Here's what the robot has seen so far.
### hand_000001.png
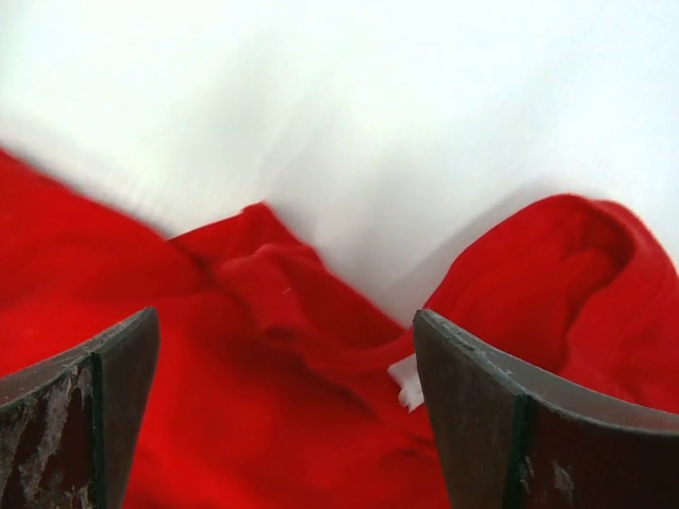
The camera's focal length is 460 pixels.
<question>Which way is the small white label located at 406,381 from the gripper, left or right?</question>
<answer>Right</answer>
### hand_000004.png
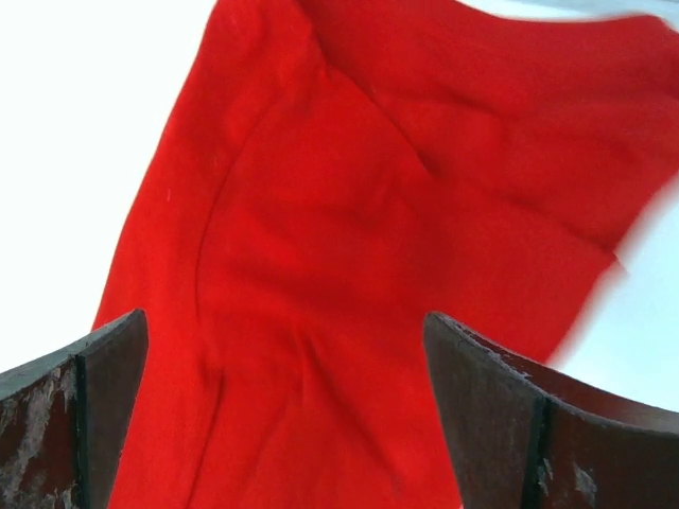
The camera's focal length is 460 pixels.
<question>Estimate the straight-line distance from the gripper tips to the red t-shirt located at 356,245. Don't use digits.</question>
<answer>Twelve centimetres</answer>
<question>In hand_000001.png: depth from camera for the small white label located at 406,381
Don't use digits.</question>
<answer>Eighteen centimetres</answer>
